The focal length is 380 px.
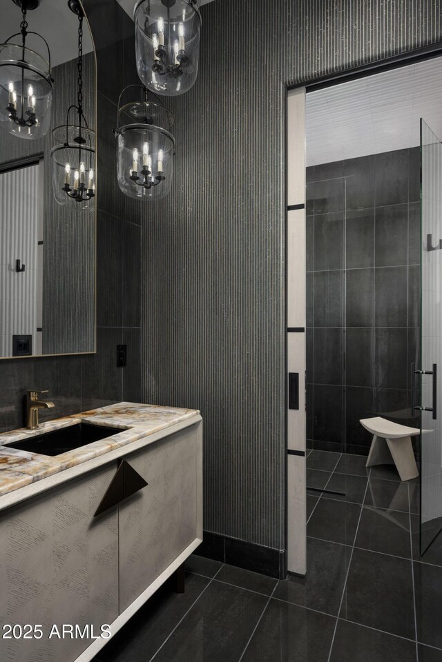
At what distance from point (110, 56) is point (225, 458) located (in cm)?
232

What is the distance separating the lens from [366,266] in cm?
237

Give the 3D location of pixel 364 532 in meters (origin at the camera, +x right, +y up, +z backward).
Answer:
(0.86, -1.21, -2.26)

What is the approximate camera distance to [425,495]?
204cm

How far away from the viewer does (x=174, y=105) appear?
2.22 meters

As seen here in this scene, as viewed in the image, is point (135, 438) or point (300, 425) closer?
point (135, 438)

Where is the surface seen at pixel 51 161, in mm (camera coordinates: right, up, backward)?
(-754, 757, -1673)

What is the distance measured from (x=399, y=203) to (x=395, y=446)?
150cm

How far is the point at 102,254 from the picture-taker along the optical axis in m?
2.02

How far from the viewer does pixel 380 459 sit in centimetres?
240

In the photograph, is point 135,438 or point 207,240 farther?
point 207,240

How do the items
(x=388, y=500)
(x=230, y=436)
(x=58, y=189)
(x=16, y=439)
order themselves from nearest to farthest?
1. (x=16, y=439)
2. (x=58, y=189)
3. (x=230, y=436)
4. (x=388, y=500)

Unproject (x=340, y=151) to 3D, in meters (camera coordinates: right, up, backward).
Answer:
(0.74, 1.10, -2.31)

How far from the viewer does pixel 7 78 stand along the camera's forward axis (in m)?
1.47

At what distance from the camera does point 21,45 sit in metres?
1.53

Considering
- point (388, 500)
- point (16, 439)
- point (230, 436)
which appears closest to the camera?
point (16, 439)

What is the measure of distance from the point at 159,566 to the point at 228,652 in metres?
0.40

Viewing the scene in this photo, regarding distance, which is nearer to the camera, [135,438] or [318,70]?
[135,438]

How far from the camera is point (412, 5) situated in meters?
1.64

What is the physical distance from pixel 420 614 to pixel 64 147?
103 inches

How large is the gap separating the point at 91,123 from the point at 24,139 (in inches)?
19.3

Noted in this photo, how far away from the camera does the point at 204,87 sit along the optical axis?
6.95ft

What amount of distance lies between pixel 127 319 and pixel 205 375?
56cm
